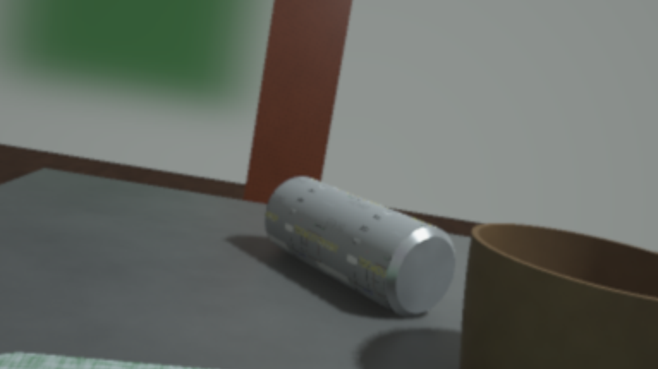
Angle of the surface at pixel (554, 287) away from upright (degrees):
3
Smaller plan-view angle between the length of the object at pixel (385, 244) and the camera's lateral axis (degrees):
53
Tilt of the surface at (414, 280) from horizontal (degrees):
90
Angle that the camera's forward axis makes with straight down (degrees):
81
